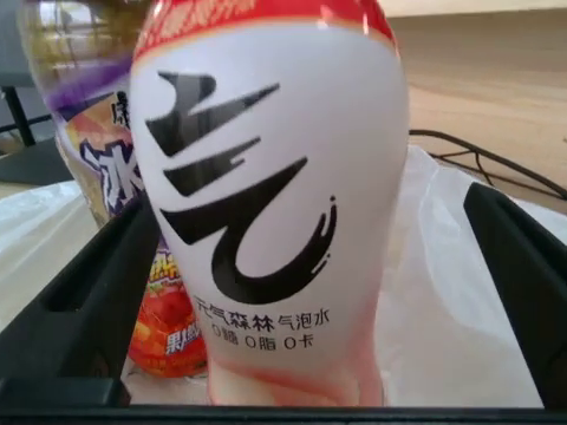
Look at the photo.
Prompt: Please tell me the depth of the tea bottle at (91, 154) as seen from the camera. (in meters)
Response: The depth is 0.145m.

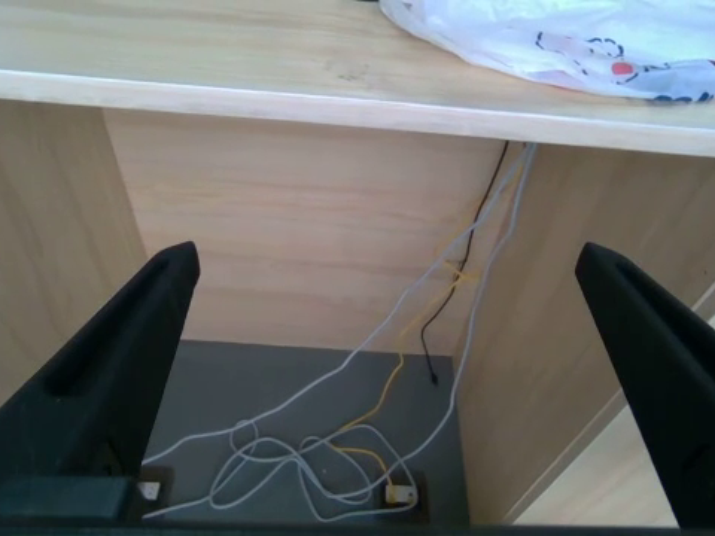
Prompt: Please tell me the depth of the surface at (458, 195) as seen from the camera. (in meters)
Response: The depth is 0.960m.

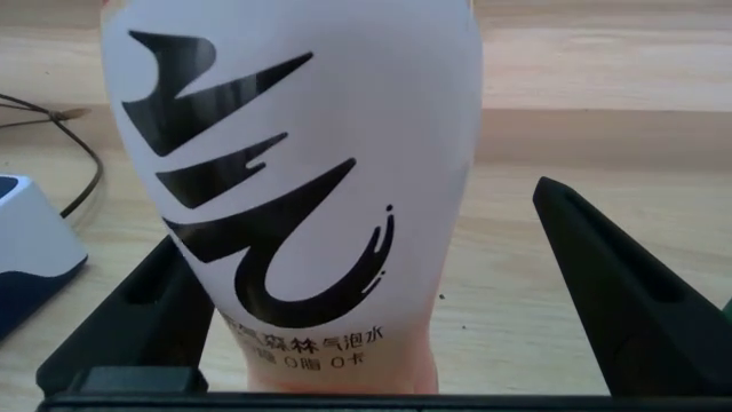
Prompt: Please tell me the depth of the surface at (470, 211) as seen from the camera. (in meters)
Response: The depth is 0.286m.

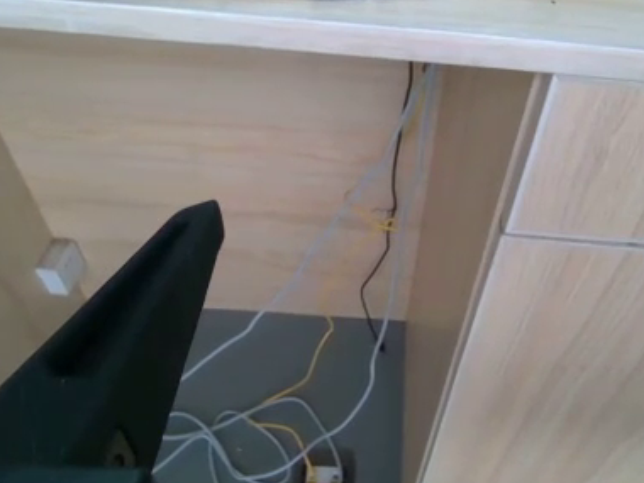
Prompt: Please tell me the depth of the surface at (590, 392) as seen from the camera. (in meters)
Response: The depth is 0.543m.

